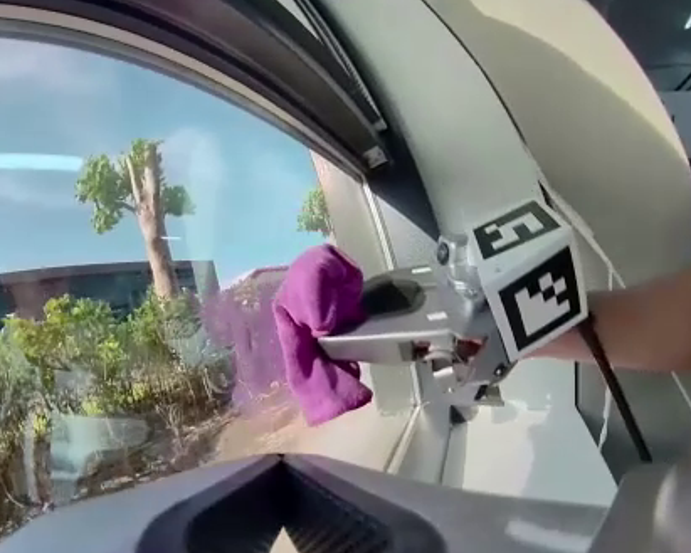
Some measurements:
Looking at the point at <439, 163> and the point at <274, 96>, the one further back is the point at <439, 163>.
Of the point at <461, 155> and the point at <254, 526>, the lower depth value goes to the point at <254, 526>.
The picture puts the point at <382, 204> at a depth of 61.0 cm.
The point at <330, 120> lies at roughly 44.6 cm from the camera.
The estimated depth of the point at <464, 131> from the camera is 57.7 cm.
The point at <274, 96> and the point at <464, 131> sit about 45.6 cm from each other.
